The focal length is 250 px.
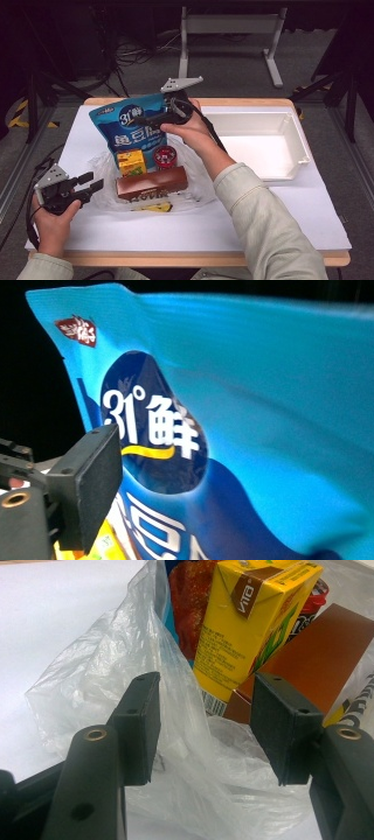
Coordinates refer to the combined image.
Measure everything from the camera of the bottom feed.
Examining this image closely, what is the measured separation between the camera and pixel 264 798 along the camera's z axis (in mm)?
152

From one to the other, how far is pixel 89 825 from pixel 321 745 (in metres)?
0.065

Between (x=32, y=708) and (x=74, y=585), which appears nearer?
(x=32, y=708)

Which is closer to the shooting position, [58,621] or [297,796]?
[297,796]

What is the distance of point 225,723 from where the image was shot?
0.156 metres

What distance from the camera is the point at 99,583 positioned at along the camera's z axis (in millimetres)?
329

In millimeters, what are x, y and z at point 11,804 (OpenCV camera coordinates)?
(-40, 24, 57)

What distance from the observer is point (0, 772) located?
61 millimetres

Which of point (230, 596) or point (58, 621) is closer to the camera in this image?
point (230, 596)

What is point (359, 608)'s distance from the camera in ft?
0.906

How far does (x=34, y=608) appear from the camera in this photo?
272 millimetres

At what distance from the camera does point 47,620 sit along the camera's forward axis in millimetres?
261

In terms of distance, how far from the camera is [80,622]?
267 mm

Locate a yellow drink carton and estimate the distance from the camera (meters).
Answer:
(251, 624), 0.137 meters

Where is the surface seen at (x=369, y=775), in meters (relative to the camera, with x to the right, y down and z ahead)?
(0.041, 0.017, 0.056)

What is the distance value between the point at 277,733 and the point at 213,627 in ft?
0.284

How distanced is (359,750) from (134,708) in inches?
2.50

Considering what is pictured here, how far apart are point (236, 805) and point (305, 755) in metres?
0.083
